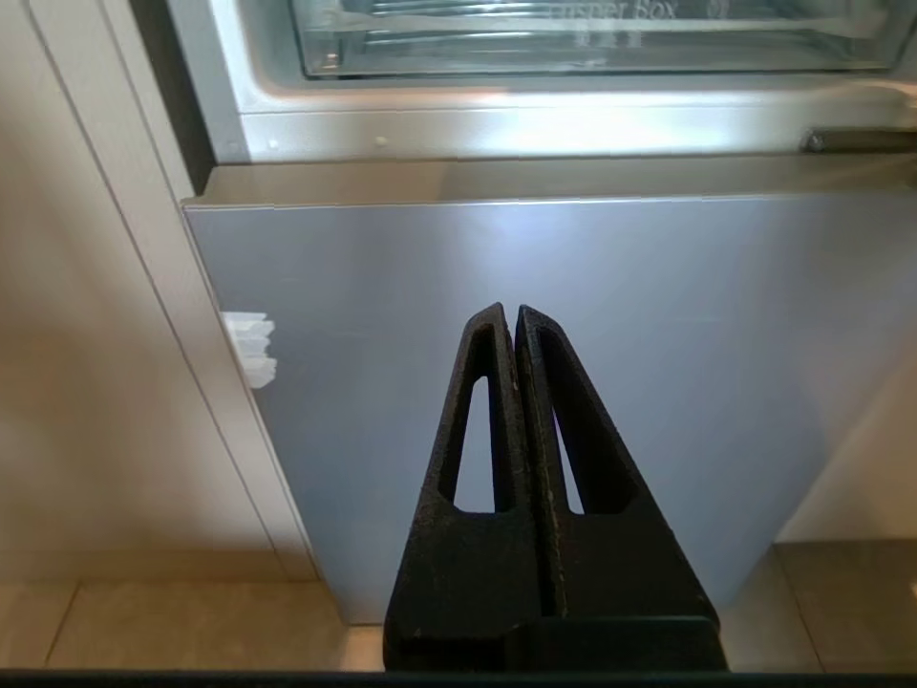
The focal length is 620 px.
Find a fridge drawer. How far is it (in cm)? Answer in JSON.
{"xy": [601, 48], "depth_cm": 45.6}
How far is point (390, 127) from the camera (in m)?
0.466
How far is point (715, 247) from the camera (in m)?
0.466
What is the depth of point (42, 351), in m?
0.639
